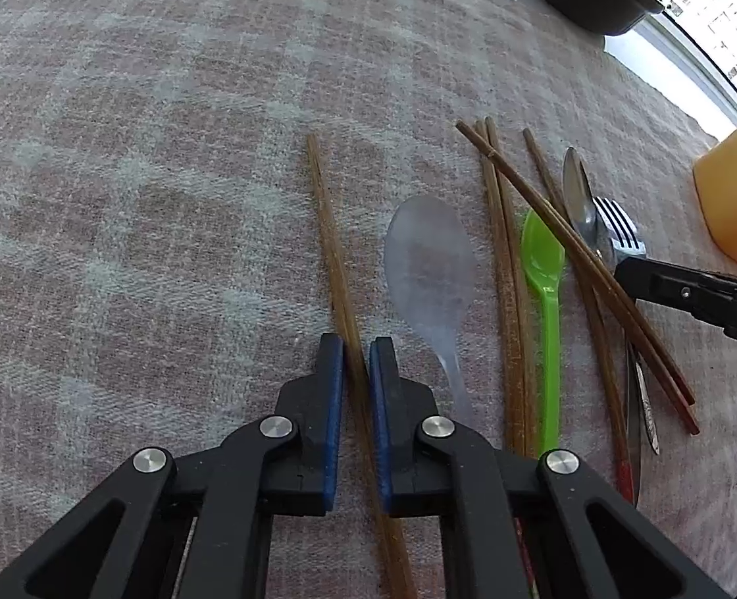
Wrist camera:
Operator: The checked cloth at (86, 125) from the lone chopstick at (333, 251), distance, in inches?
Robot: ~4.2 in.
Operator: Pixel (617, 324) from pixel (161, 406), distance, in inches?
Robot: ~7.9 in.
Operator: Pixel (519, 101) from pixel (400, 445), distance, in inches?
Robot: ~7.8 in.
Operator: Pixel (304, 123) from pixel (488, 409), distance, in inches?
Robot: ~5.1 in.
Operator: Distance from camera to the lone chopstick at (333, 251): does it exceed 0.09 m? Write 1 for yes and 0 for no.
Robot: 1
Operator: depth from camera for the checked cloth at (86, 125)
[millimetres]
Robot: ~115 mm.
